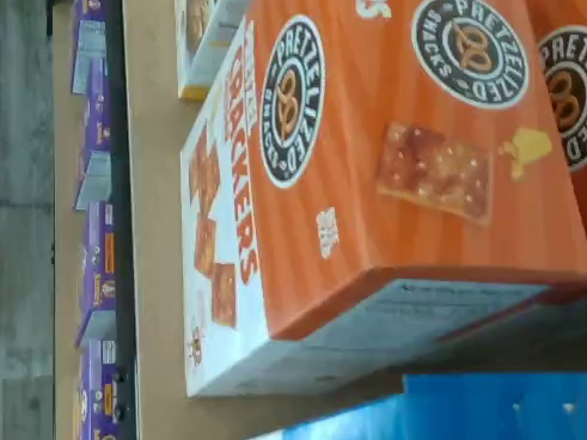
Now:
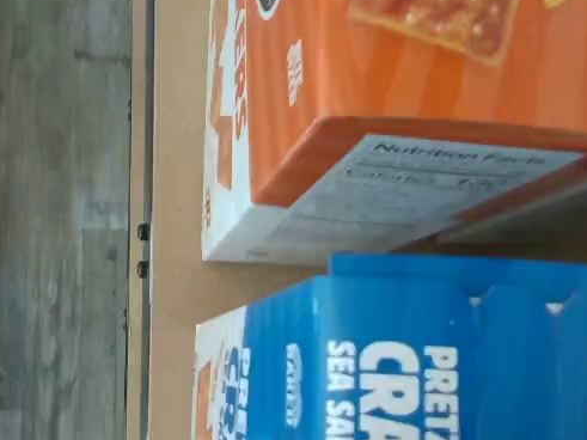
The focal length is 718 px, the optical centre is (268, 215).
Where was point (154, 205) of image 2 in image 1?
[139, 348]
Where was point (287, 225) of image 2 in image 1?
[291, 356]
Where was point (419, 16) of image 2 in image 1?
[427, 190]
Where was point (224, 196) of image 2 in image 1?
[223, 334]
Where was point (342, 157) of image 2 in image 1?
[368, 297]
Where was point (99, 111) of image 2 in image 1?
[21, 257]
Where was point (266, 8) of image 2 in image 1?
[281, 179]
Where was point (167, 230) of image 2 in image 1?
[154, 370]
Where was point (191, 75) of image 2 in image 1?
[167, 226]
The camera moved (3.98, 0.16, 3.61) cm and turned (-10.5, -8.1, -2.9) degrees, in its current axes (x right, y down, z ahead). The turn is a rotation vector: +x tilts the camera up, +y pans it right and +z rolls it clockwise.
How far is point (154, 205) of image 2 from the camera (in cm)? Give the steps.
Match in image 1: (139, 348)
Lens distortion: small
Without the rotation = (139, 348) rotated by (10.5, 8.1, 2.9) degrees = (240, 210)
Disparity in x = 240 - 154 = 86 px
Pixels from centre = 240 - 268 = -28 px
Depth = (focal length * move right - pixels from centre * move ahead) / disparity = (718 * 3.98 - (-28) * 3.61) / 86 = (2857.64 - (-101.08)) / 86 = 2958.72 / 86 = 34.4 cm
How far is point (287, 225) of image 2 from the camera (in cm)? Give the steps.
Match in image 1: (291, 356)
Lens distortion: small
Without the rotation = (291, 356) rotated by (10.5, 8.1, 2.9) degrees = (389, 227)
Disparity in x = 389 - 287 = 102 px
Pixels from centre = 389 - 268 = 121 px
Depth = (focal length * move right - pixels from centre * move ahead) / disparity = (718 * 3.98 - 121 * 3.61) / 102 = (2857.64 - 436.81) / 102 = 2420.83 / 102 = 23.7 cm
